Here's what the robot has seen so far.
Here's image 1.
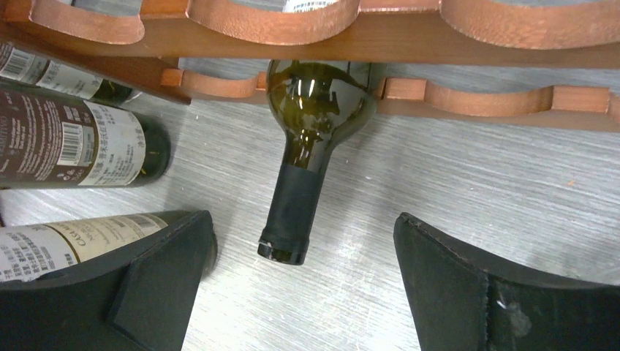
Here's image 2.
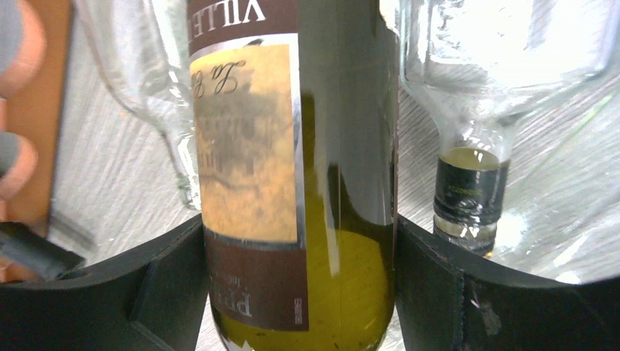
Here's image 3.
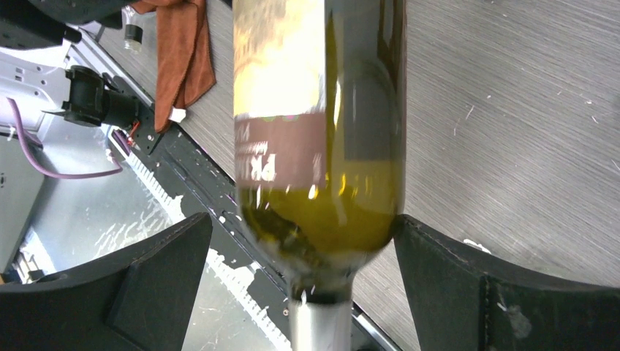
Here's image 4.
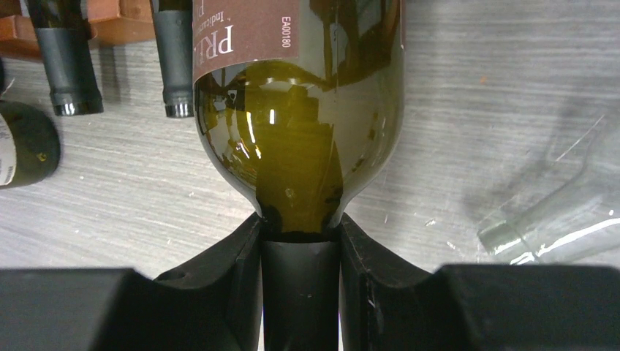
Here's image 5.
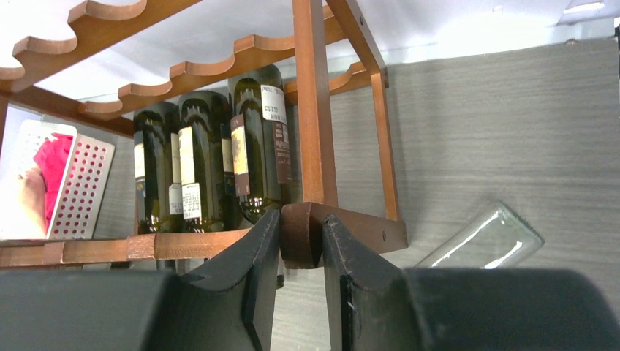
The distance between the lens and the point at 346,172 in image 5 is 419 millimetres.
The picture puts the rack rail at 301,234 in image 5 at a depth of 138 millimetres.
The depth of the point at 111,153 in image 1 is 246 millimetres.
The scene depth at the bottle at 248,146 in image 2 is 101 millimetres.
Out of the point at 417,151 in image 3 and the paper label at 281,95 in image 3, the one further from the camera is the point at 417,151 in image 3.
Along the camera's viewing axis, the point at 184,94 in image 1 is 286 millimetres out.
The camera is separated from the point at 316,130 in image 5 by 168 millimetres.
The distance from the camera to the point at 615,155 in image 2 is 156 millimetres.
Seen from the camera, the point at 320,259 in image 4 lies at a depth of 99 millimetres.
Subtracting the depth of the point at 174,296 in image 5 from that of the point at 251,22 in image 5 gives 362 millimetres.
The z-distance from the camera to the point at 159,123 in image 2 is 219 millimetres.
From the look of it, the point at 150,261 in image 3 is 92 millimetres from the camera.
